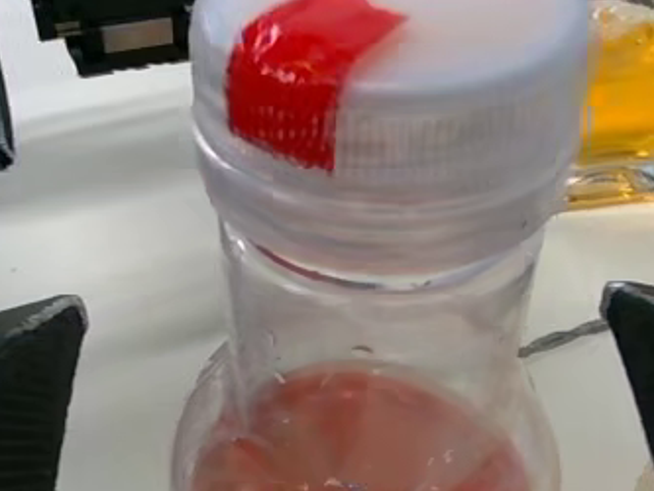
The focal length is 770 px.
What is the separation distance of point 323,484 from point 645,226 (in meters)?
0.297

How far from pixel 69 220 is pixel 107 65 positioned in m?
0.161

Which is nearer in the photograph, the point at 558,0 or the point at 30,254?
the point at 558,0

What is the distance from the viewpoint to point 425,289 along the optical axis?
0.263 feet

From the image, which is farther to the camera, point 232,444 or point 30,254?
point 30,254

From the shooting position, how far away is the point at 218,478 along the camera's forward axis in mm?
118

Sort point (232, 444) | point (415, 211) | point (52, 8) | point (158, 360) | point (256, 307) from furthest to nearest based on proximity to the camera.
point (158, 360)
point (52, 8)
point (232, 444)
point (256, 307)
point (415, 211)

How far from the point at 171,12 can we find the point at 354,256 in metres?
0.149

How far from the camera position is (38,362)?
8.1 cm

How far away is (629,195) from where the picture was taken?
0.372 m

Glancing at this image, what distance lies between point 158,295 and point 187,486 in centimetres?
20.1

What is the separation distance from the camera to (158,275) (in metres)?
0.325

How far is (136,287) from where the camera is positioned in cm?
32.0

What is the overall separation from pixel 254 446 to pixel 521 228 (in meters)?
0.056

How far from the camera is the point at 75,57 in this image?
203mm

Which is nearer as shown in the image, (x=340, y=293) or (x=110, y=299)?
(x=340, y=293)

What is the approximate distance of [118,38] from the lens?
7.96 inches

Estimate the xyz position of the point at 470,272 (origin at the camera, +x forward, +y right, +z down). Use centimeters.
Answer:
(7.9, 1.4, 0.3)

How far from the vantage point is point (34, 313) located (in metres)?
0.086

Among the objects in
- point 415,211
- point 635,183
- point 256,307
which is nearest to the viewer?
point 415,211

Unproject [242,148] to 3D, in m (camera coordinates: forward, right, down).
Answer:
(0.070, -0.008, -0.009)

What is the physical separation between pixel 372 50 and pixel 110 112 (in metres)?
0.377

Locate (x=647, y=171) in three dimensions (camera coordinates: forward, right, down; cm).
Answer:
(36.5, 14.6, -3.4)
